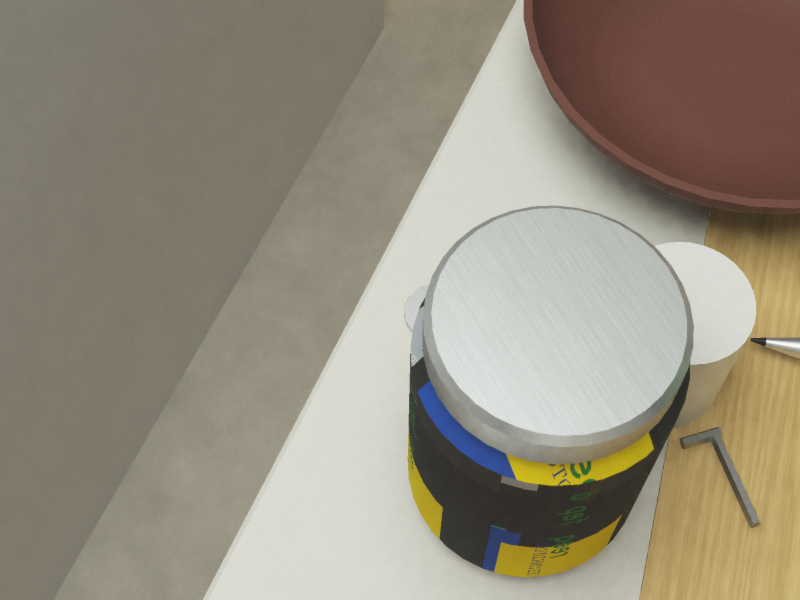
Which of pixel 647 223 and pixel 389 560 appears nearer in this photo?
pixel 389 560

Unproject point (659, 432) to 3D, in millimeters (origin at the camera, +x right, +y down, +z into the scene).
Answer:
(63, 32, 312)

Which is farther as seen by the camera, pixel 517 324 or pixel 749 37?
pixel 749 37

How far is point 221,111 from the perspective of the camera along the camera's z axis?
1.217 m

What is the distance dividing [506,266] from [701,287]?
0.281ft

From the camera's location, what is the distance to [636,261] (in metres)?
0.313

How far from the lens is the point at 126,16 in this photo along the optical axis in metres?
0.969

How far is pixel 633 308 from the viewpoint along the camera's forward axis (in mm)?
307

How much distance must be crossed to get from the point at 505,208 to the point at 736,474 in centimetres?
11.9

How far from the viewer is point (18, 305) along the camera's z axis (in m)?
0.979

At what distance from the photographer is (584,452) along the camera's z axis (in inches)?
11.66

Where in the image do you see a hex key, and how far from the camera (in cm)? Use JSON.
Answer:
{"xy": [727, 467], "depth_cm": 39.4}

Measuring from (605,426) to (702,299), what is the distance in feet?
0.301

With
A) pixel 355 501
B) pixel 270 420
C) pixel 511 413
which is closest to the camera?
pixel 511 413

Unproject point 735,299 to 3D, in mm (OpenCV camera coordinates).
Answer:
(97, 0, 370)

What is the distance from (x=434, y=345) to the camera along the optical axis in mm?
302

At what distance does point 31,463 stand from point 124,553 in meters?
0.229

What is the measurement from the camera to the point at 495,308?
0.307 m
